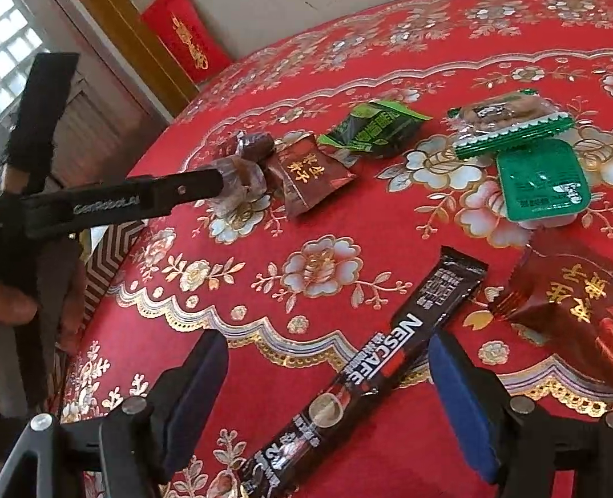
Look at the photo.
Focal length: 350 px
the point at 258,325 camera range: 0.20 m.
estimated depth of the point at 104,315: 0.31 m.
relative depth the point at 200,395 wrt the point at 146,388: -0.13 m.
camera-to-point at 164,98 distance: 0.79 m.
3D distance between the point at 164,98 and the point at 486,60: 0.79 m.
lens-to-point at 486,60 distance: 0.25 m.
